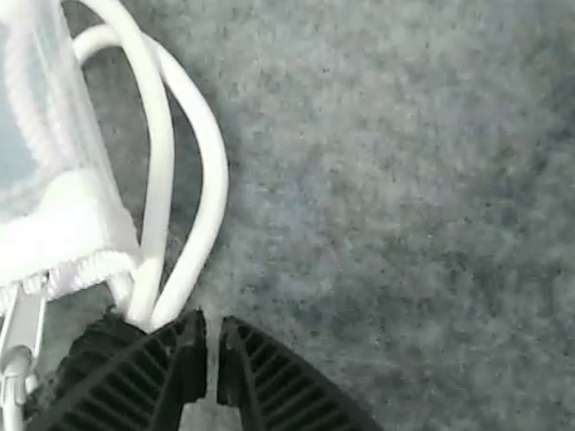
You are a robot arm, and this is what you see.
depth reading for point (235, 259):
0.140 metres
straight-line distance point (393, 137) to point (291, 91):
0.028 metres
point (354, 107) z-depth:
0.146 metres
